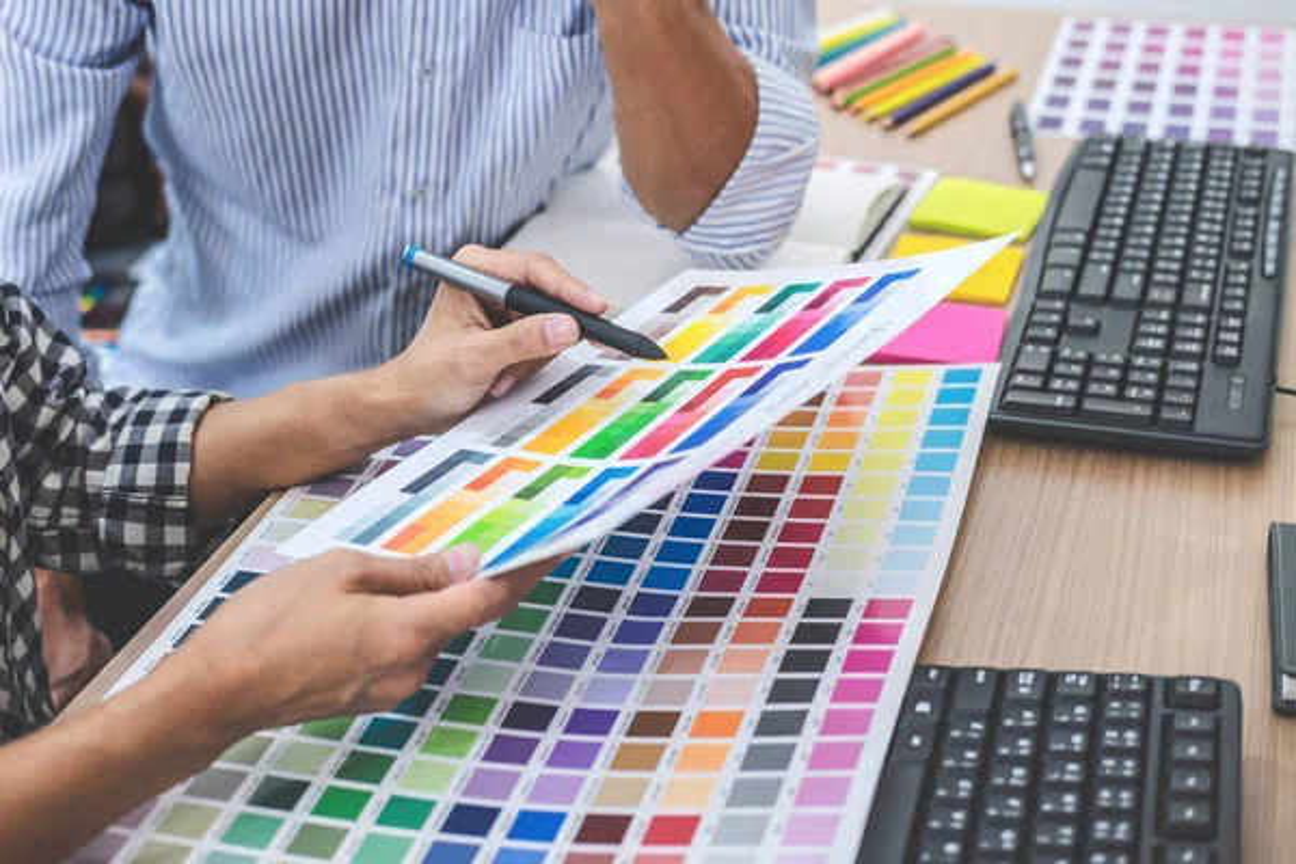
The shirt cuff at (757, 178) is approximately 0.11 m in width.
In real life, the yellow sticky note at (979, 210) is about 0.07 m long.
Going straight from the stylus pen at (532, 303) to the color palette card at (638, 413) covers 0.10 m.
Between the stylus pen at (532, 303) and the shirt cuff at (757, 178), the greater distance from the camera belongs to the shirt cuff.
